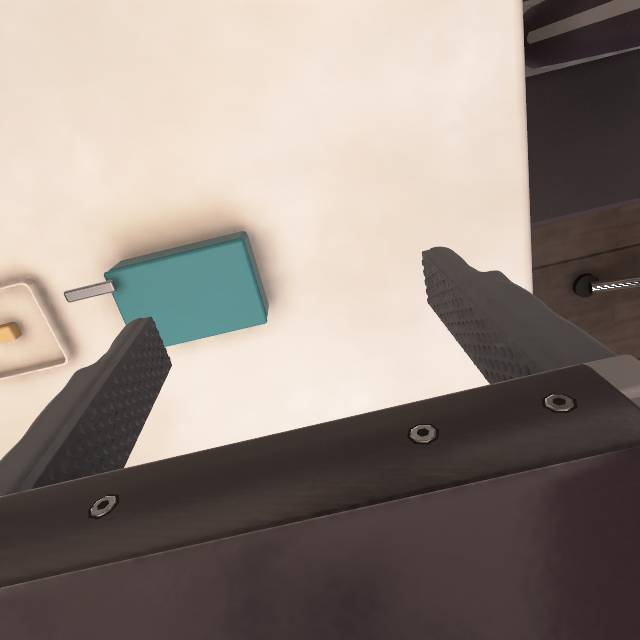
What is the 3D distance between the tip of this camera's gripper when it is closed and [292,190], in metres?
0.298

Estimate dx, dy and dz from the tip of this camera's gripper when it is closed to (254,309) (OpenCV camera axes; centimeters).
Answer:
(-5.5, -0.6, 26.9)

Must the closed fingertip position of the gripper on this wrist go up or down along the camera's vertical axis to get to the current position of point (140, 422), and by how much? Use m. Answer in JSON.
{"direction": "down", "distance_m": 0.038}

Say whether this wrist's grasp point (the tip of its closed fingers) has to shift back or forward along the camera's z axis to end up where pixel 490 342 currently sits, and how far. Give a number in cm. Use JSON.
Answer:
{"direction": "back", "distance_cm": 6.5}

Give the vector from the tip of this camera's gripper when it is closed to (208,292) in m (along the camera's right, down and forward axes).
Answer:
(-0.099, -0.023, 0.259)

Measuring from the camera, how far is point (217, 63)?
1.332 feet

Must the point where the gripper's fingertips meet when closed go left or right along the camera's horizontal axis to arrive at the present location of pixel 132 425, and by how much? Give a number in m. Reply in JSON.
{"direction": "left", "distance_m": 0.049}

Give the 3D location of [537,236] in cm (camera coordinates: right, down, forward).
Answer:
(60.8, -23.3, 125.7)

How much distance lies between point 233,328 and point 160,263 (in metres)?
0.095

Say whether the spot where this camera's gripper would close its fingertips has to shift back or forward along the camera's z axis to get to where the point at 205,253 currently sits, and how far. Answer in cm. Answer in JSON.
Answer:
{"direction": "forward", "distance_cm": 24.4}

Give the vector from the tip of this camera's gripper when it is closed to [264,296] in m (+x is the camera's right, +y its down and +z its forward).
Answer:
(-0.048, -0.021, 0.295)

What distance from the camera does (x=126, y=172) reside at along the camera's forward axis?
0.439 m

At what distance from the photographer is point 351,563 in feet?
0.166

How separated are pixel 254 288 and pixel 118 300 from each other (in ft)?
0.441

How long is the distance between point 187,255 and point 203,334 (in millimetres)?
83

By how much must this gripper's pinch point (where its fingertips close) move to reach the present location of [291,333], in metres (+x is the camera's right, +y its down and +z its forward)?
(-0.022, 0.020, 0.334)

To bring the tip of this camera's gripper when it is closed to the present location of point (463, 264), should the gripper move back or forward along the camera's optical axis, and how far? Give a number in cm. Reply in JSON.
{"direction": "back", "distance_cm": 3.0}

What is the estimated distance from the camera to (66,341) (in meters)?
0.502

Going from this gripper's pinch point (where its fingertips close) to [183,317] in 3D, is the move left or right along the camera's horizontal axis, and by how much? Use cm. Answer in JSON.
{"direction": "left", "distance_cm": 12.6}

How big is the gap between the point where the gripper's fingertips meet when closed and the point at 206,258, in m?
0.270
